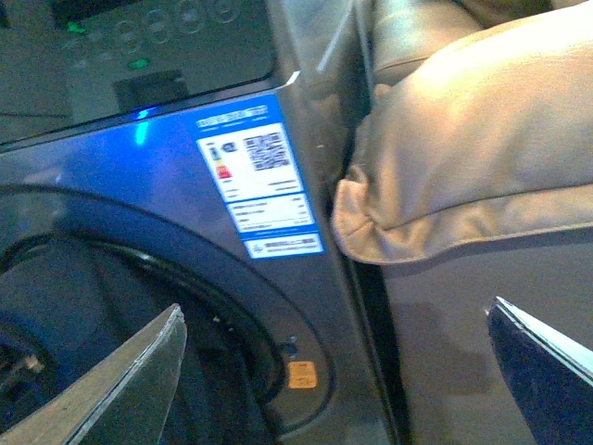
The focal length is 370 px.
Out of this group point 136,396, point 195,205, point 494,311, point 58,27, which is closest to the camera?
point 136,396

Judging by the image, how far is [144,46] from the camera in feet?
0.738

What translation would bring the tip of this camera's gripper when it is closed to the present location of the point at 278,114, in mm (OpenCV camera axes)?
(-20, -94, 134)

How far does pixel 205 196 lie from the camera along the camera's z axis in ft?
0.943

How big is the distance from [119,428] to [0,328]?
328 millimetres

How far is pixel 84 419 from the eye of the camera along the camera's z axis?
62 millimetres

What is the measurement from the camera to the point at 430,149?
260 millimetres

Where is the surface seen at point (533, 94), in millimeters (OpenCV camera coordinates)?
(153, -86, 237)

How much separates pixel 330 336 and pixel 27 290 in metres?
0.282

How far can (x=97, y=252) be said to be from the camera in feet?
1.119

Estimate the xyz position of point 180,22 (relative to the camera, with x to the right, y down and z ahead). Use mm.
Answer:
(-69, -120, 215)

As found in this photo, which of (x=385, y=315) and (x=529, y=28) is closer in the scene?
(x=529, y=28)

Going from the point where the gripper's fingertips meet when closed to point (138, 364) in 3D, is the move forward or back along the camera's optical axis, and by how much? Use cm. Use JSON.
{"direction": "back", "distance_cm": 2.4}

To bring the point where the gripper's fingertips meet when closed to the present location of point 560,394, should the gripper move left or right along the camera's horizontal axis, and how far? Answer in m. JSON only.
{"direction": "right", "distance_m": 0.046}

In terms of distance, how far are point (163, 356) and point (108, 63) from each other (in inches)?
8.61

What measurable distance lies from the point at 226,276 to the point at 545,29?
0.313 m

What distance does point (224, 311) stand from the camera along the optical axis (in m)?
0.391

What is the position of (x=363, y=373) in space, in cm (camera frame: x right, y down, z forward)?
(7.5, 16.4, 41.3)

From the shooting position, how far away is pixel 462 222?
0.841 ft

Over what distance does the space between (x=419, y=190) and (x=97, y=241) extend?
0.958 ft

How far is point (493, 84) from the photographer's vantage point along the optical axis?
9.73 inches

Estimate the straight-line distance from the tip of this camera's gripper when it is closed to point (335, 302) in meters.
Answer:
0.248

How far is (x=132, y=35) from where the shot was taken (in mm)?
223

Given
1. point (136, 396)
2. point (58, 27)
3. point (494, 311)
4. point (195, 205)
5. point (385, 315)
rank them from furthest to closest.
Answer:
point (385, 315), point (195, 205), point (58, 27), point (494, 311), point (136, 396)

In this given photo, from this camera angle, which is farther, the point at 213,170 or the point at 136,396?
the point at 213,170

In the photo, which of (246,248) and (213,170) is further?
(246,248)

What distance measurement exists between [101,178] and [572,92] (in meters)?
0.338
